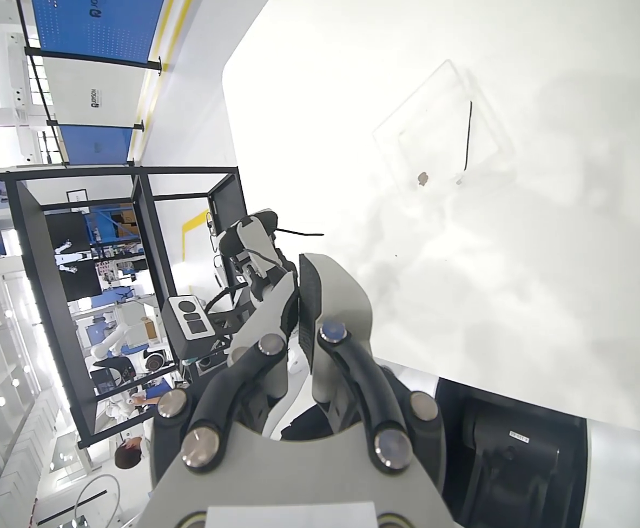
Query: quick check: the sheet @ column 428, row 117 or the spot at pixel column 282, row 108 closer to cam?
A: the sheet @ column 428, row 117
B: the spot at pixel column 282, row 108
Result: A
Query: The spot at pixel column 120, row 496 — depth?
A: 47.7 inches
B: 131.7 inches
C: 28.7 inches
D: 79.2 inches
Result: B
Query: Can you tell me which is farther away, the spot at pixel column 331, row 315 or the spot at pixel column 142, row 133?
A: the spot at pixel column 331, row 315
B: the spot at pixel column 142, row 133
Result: B
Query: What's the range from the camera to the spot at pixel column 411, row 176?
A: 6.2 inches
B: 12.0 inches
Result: B
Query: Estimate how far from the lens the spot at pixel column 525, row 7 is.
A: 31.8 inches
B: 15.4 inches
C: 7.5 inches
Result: C
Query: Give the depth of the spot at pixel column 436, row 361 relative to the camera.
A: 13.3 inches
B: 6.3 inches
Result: A
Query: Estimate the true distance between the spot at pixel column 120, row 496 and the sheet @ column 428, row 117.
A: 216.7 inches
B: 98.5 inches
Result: A
